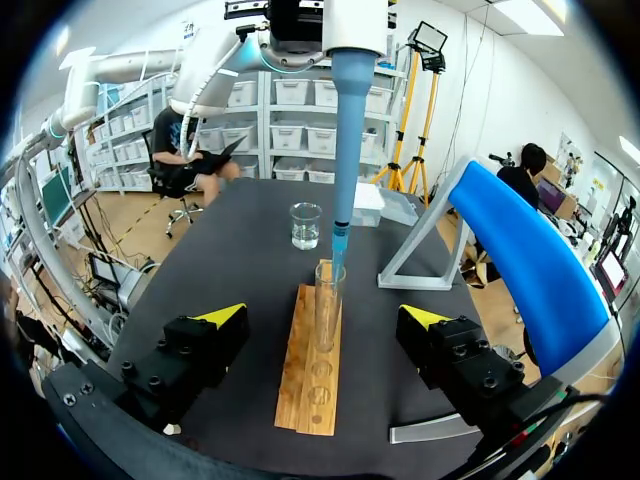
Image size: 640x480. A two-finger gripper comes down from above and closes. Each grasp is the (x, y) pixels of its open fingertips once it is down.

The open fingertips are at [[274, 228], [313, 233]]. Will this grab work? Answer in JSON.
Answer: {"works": false, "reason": "slips"}

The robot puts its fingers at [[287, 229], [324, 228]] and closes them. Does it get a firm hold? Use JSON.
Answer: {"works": true}

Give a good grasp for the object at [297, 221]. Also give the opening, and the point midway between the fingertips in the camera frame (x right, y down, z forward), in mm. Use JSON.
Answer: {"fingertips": [[285, 223], [325, 224]], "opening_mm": 84, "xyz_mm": [-40, -21, 444]}

